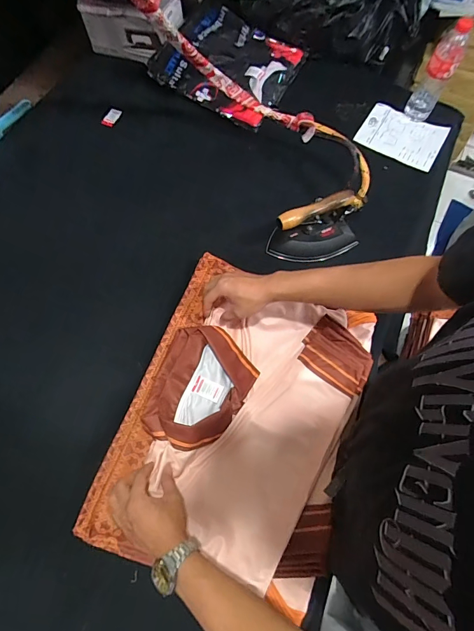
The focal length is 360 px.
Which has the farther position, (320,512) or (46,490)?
(46,490)

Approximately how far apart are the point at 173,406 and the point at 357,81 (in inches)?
43.53

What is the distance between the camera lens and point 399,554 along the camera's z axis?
10.50 inches

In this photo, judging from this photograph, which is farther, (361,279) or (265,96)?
(265,96)

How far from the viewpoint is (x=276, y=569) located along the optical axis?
55.5 cm

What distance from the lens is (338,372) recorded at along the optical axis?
2.236 ft

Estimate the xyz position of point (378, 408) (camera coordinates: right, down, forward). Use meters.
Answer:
(0.259, 0.171, 0.657)

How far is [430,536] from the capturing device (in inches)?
9.60

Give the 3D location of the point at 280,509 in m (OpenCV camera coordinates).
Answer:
(0.073, 0.321, 0.590)

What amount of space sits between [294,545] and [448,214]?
1895mm

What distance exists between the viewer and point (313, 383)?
68.1 cm

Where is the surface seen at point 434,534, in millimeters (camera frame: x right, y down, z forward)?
(134, 149, 241)

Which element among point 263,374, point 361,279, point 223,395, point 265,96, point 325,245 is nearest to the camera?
point 361,279

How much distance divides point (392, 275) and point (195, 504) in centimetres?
47.6

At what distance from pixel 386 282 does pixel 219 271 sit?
1.109 feet

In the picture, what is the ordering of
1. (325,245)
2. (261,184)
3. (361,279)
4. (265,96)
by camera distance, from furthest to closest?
1. (265,96)
2. (261,184)
3. (325,245)
4. (361,279)

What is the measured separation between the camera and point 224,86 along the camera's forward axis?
79.1 cm

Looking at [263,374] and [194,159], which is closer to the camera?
[263,374]

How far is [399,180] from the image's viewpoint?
0.920 metres

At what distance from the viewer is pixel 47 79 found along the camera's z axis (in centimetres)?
100.7

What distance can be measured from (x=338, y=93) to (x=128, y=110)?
63.2 centimetres

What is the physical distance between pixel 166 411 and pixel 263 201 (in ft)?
1.804

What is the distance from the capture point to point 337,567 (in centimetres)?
53.6
